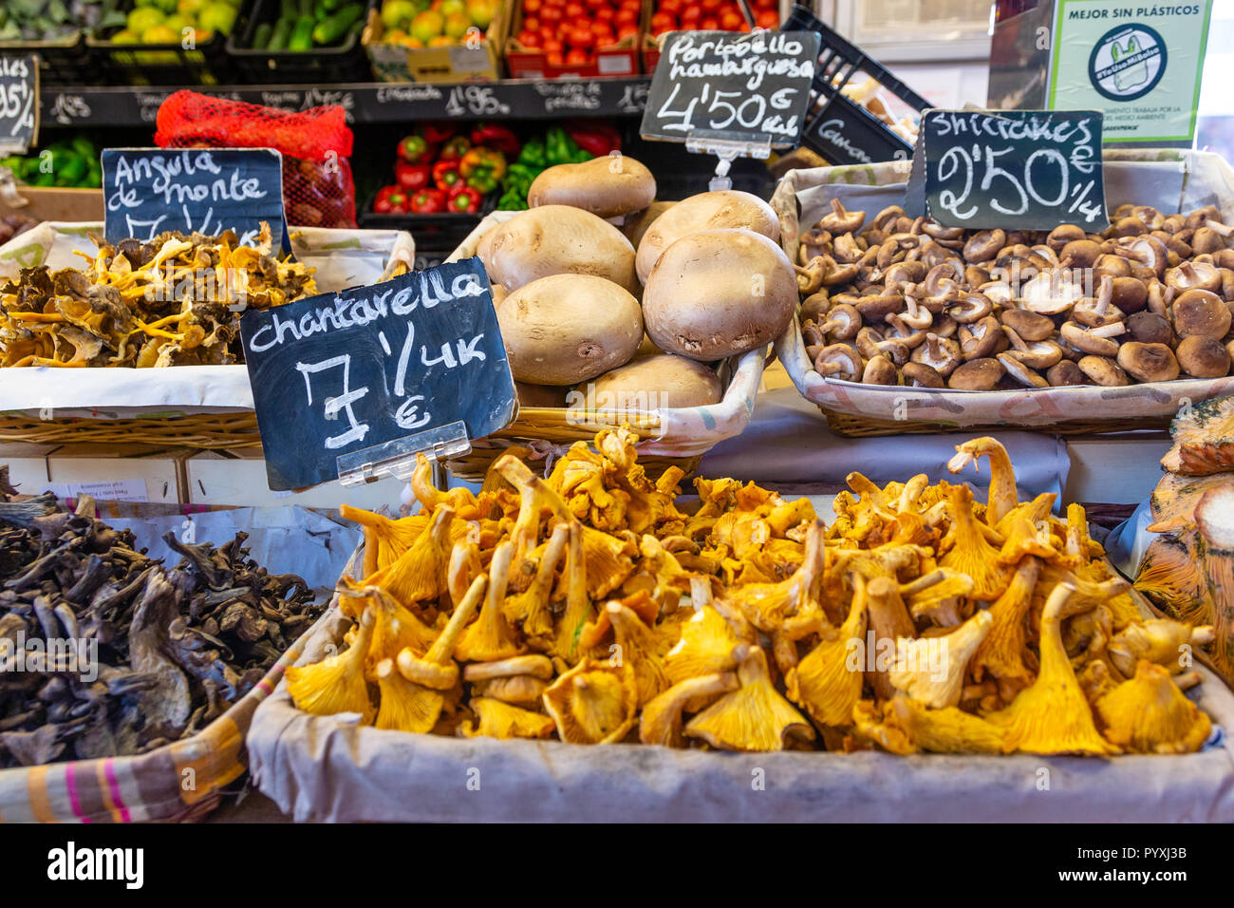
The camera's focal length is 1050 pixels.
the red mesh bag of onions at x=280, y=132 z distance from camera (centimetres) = 110.7
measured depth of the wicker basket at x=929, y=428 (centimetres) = 77.8
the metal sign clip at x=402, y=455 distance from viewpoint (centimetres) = 67.1
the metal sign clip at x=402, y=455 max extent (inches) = 3.4
